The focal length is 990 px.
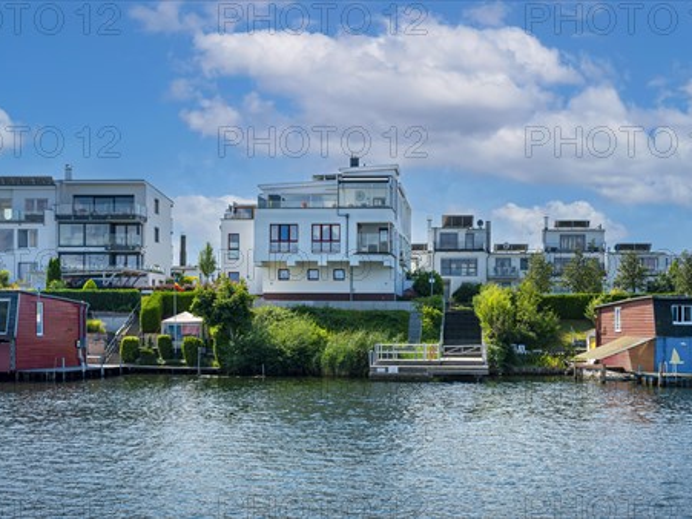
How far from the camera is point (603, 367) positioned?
56.0 meters

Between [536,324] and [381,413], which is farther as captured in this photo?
[536,324]

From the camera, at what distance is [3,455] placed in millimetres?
31720

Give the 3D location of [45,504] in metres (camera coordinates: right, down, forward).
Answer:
(-7.71, 6.28, 25.63)

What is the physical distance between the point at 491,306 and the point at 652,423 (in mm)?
23394

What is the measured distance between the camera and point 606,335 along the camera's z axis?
211 feet

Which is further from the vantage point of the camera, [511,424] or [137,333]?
[137,333]

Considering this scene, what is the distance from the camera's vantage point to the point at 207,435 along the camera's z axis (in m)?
36.3

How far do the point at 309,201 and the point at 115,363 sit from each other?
1967 cm

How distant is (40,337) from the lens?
57723mm

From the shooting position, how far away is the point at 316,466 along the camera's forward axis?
3056cm

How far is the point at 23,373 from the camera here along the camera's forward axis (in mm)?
56202

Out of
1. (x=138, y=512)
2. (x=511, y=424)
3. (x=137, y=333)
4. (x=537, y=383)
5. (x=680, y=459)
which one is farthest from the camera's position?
(x=137, y=333)

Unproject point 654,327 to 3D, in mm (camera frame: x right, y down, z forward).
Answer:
(17748, 3930, 56709)

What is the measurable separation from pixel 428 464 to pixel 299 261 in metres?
41.7

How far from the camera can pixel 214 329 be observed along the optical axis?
61574mm

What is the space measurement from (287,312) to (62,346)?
46.5 feet

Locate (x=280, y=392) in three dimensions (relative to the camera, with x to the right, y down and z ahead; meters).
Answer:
(-3.30, 6.65, 49.77)

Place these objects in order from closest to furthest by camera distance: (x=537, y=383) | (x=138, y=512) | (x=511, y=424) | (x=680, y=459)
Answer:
(x=138, y=512)
(x=680, y=459)
(x=511, y=424)
(x=537, y=383)

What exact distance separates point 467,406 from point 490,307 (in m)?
18.7

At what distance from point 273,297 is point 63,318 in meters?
17.0

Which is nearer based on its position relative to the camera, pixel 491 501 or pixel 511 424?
pixel 491 501

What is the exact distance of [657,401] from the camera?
46463mm
